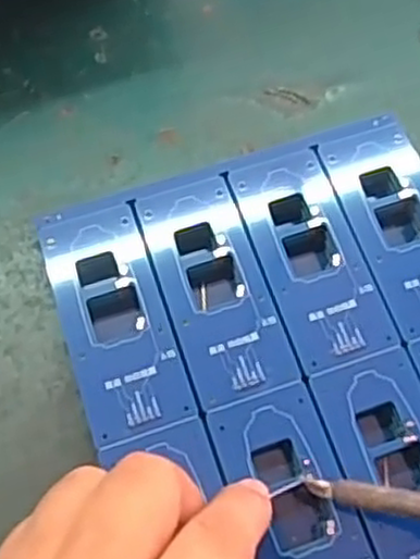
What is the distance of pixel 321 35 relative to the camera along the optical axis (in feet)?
1.232

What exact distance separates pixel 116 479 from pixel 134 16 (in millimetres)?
232

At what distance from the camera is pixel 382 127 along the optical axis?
0.336 meters

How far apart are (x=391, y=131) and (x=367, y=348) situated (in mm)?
98

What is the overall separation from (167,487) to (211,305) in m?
0.088

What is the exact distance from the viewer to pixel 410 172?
0.330 metres

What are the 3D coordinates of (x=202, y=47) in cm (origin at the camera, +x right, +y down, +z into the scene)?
(-0.3, -11.3, 36.8)

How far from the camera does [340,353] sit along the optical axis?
30.4 centimetres

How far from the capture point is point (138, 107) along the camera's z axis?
357 mm

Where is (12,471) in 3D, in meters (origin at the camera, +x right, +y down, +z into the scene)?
(-0.075, 0.072, 0.302)

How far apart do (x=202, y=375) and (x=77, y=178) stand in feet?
0.353

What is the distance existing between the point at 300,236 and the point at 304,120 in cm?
6.7

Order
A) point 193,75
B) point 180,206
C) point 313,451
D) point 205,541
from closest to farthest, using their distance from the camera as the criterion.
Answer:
point 205,541, point 313,451, point 180,206, point 193,75

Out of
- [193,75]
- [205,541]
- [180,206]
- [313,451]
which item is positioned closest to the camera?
[205,541]

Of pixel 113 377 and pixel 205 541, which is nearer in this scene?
pixel 205 541

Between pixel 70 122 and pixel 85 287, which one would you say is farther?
pixel 70 122

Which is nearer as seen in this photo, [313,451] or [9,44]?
[313,451]

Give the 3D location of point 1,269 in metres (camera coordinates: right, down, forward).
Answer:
(-0.088, -0.005, 0.328)

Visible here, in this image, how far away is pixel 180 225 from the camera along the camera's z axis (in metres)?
0.318

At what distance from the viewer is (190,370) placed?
11.79 inches

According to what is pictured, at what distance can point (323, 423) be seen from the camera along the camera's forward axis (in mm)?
295

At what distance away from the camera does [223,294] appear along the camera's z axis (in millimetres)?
310

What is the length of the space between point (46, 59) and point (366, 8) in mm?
162
